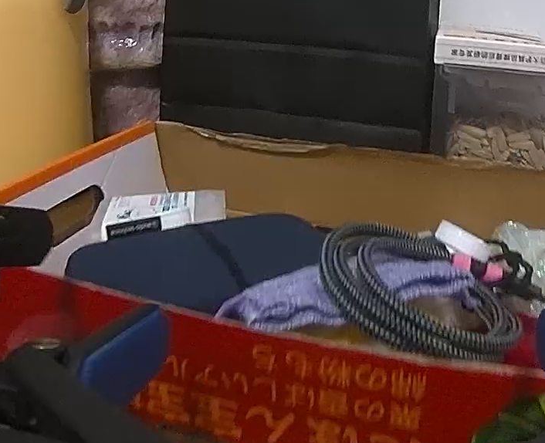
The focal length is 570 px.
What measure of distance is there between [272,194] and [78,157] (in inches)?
5.63

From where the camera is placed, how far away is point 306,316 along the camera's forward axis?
20.9 cm

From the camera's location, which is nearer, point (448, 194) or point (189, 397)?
point (189, 397)

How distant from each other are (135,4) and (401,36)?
0.839 feet

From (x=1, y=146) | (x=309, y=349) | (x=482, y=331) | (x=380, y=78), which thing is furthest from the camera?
(x=380, y=78)

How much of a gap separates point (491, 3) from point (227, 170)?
1.028ft

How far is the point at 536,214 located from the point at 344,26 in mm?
224

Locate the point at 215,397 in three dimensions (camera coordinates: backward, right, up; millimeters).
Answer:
(-208, -22, -65)

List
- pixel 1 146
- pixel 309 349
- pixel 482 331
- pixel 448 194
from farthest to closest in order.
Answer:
pixel 1 146 → pixel 448 194 → pixel 482 331 → pixel 309 349

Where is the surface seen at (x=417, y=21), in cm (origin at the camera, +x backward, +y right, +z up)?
(-43.1, 11.4, 15.9)

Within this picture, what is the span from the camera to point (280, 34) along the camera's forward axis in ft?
1.59

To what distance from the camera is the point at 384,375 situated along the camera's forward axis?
6.93 inches

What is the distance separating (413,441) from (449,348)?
3.5cm

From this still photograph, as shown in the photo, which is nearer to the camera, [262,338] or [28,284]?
[262,338]

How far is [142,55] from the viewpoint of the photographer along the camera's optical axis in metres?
0.53

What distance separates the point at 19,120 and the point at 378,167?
281 mm

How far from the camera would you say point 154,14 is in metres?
0.53

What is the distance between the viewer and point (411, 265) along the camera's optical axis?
0.23 metres

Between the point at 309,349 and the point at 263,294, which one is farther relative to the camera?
the point at 263,294

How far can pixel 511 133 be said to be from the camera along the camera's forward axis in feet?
1.43

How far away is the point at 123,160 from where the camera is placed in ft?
1.31

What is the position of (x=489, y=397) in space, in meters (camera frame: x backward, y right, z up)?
(-0.167, 0.066, -0.057)

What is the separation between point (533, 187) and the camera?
1.141ft
